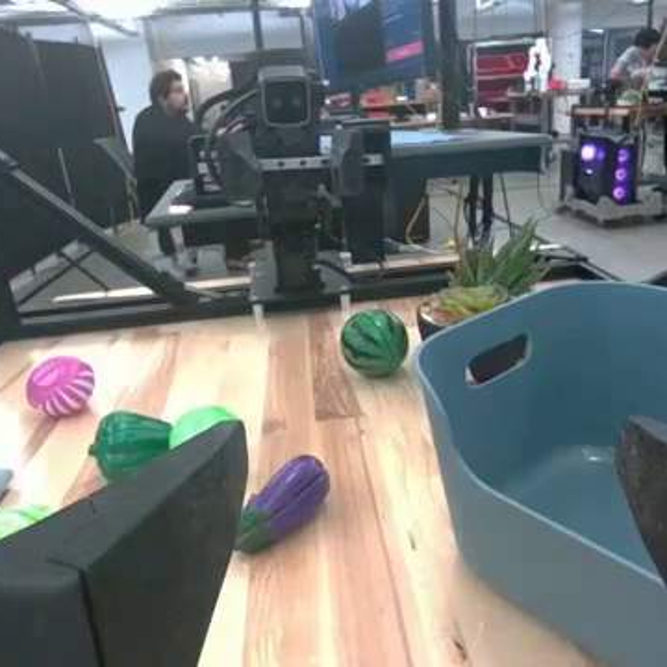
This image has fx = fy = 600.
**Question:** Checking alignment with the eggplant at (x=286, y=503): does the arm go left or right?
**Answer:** left

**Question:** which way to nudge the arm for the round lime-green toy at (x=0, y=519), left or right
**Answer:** left

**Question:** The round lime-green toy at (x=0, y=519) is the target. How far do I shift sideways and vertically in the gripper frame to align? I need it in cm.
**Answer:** left 21.8, down 15.4

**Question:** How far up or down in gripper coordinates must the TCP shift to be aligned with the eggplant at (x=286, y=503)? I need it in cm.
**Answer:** down 16.0

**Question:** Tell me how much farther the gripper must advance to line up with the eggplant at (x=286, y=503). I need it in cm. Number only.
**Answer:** 20.2

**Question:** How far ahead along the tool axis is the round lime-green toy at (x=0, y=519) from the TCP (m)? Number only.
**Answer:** 0.177

